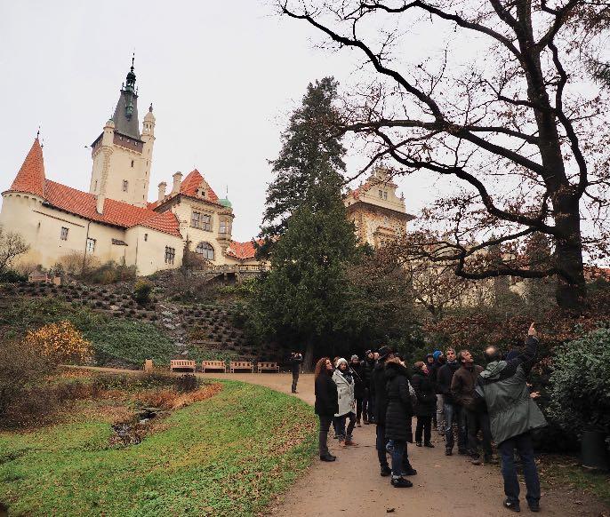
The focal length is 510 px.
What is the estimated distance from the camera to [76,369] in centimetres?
2111

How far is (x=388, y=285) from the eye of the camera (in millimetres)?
24562

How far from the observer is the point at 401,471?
7.23 m

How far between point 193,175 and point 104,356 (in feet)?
121

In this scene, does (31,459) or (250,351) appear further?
(250,351)

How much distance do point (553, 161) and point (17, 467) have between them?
484 inches

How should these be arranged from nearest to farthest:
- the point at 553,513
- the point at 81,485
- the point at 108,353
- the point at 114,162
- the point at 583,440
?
1. the point at 553,513
2. the point at 583,440
3. the point at 81,485
4. the point at 108,353
5. the point at 114,162

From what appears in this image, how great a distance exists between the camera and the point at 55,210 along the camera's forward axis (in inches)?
1804

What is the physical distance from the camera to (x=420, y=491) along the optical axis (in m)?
6.77

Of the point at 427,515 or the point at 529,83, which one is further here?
the point at 529,83

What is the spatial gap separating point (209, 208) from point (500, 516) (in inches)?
2053

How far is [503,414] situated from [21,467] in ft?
29.7

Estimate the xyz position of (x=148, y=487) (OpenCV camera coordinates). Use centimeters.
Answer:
(-246, 360, 806)

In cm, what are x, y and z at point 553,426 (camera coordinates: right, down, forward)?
(387, 262, 797)

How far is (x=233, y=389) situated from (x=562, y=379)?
13.4 m

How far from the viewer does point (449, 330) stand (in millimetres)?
10547

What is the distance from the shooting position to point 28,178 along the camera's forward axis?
147 feet

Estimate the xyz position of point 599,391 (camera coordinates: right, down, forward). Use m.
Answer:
(3.68, 1.66, 6.39)

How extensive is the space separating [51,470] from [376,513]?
22.4ft

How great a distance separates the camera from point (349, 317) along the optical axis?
83.4 ft

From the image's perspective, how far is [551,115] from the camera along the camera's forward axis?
10312 millimetres

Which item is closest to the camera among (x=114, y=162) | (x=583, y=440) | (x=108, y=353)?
(x=583, y=440)

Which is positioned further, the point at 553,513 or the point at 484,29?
the point at 484,29
